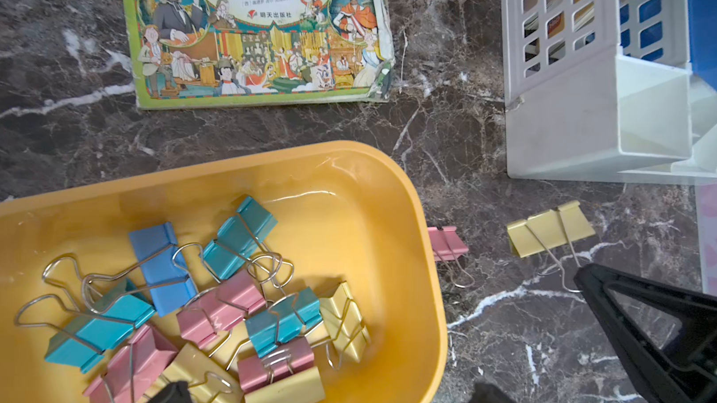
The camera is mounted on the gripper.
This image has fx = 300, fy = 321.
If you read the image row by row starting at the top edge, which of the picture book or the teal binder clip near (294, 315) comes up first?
the picture book
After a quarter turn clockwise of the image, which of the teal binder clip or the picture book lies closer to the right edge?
the picture book
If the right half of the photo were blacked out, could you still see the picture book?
yes
